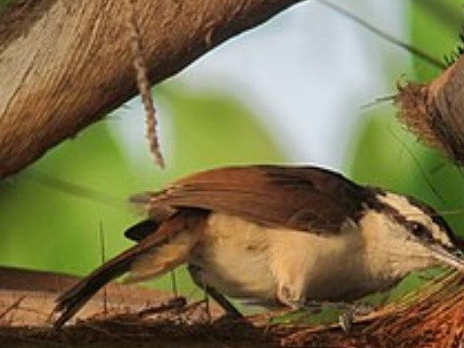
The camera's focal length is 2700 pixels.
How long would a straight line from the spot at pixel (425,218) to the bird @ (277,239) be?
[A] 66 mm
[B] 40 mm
A

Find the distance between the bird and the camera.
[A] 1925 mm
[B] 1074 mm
B

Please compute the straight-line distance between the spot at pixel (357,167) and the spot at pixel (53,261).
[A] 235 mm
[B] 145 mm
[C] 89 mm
B

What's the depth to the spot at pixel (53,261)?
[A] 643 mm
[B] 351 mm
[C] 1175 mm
C

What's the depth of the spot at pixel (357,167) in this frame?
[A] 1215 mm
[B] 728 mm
A

